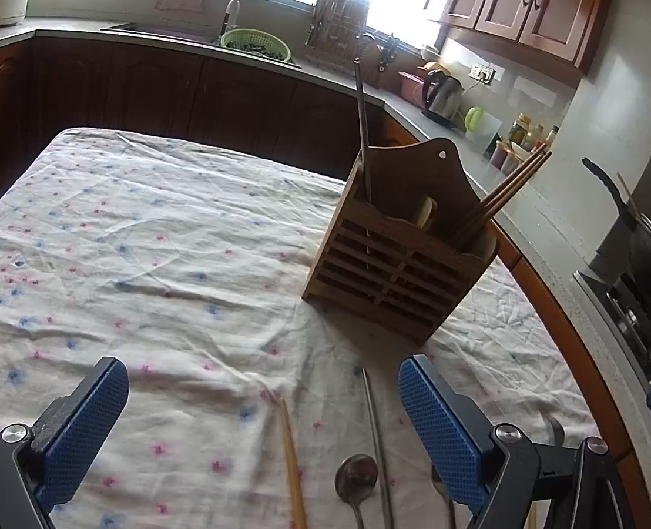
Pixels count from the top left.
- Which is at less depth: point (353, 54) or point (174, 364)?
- point (174, 364)
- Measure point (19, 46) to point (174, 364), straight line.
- approx. 139.1 centimetres
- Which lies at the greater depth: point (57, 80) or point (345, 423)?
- point (57, 80)
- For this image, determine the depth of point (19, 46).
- approx. 76.7 centimetres
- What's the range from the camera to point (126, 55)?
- approx. 101.0 centimetres
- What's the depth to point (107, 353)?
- approx. 22.1 centimetres
